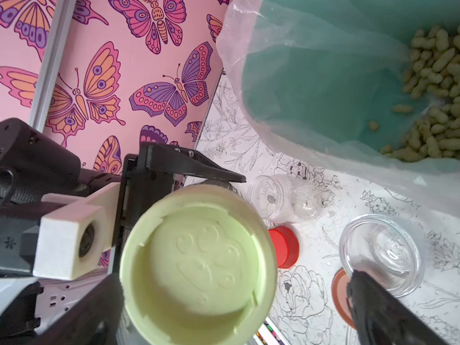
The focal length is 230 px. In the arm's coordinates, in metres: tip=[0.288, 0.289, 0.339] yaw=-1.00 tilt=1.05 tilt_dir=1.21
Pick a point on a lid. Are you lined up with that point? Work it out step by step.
Lid: pixel (200, 271)
Going straight down, the gripper lands at: (273, 280)
Error right in the image ≈ -0.029 m
Error up in the image ≈ 0.002 m
Image right, in the arm's axes = (cos(yaw), sin(yaw)) = (cos(-1.00), sin(-1.00)) = (0.540, -0.841)
Image up, in the arm's axes = (-sin(yaw), cos(yaw)) = (0.841, 0.540)
Move = error right × image right + error up × image up = -0.029 × (0.540, -0.841) + 0.002 × (0.841, 0.540) = (-0.014, 0.025) m
New position = tip + move = (0.288, 0.289) + (-0.014, 0.025) = (0.274, 0.314) m
Length of the move = √((-0.014)² + 0.025²) = 0.029 m
Lined up (within 0.02 m)? 0.029 ≥ 0.02, so no
